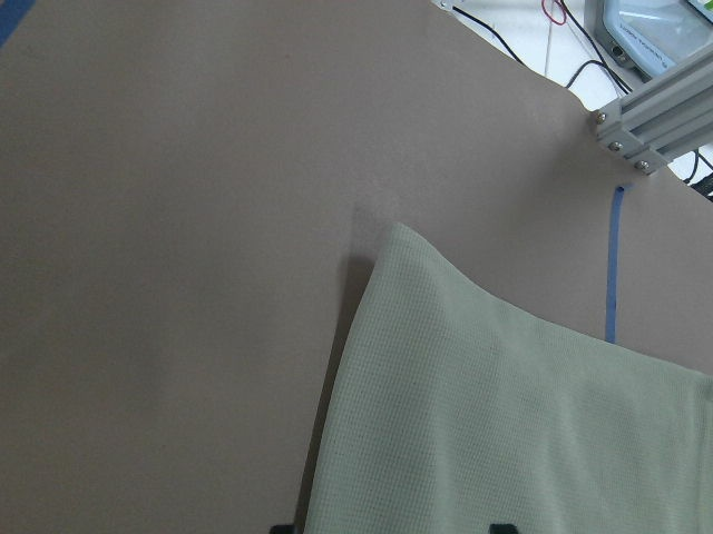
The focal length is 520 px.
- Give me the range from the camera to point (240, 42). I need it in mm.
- about 288 mm
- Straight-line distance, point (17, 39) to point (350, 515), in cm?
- about 26.5 cm
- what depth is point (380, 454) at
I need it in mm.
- about 256 mm
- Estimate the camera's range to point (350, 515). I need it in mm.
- about 240 mm
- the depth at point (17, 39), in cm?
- about 23.2 cm
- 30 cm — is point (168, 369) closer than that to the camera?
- yes
